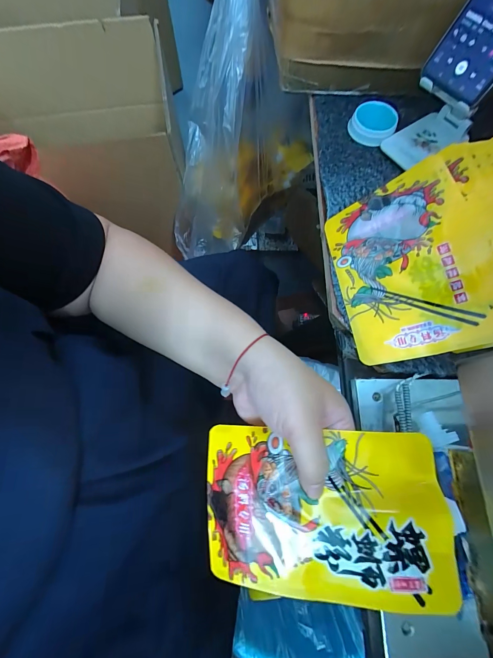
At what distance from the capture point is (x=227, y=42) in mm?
428

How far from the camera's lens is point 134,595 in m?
0.293

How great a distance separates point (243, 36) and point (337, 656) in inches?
33.60

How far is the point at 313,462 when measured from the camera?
204mm

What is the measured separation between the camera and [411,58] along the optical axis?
366 millimetres

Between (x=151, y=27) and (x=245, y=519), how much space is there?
0.989 metres

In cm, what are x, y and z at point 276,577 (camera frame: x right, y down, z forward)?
(2.2, 18.3, 21.3)

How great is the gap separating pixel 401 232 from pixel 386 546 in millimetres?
275

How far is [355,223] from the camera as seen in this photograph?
31.8 centimetres

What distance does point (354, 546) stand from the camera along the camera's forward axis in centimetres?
20.3

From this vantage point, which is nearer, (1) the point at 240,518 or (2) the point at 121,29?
(1) the point at 240,518

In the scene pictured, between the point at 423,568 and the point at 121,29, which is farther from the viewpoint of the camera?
the point at 121,29

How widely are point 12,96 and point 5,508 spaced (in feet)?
3.705

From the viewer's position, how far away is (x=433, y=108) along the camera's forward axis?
1.245 feet

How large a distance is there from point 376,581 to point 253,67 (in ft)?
2.339

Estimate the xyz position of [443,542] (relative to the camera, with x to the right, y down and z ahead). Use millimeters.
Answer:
(137, 148, 200)

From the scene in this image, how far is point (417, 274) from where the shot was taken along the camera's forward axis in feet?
0.941

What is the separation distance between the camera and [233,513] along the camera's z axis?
226mm

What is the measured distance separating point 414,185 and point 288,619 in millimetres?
529

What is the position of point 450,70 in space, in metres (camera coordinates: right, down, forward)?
(0.212, -0.269, 0.300)

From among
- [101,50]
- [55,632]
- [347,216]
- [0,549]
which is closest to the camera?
[0,549]

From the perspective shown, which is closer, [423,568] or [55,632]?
[423,568]

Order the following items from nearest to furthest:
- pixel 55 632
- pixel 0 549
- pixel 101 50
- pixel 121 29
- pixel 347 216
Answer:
1. pixel 0 549
2. pixel 55 632
3. pixel 347 216
4. pixel 121 29
5. pixel 101 50
